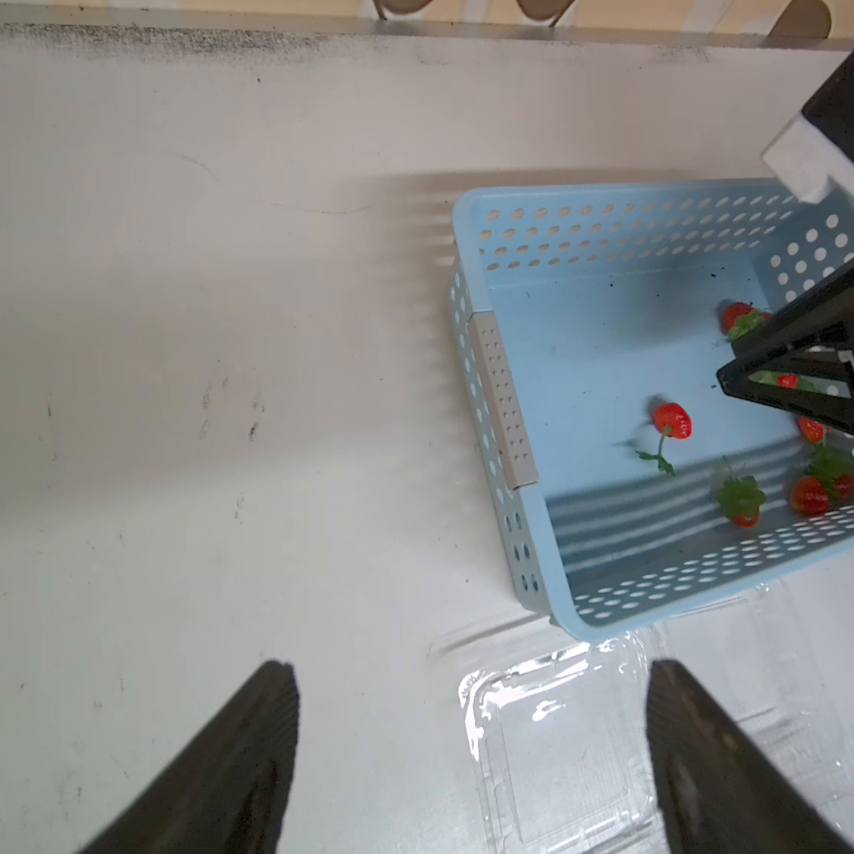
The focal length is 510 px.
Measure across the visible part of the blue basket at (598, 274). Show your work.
Actual size ≈ 21.3 cm
Edges: (639, 184), (766, 580)
Size in the image = √((766 - 639)² + (580 - 184)²) = 416 px
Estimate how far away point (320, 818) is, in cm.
23.3
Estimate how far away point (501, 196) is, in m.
0.27
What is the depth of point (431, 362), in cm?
31.7
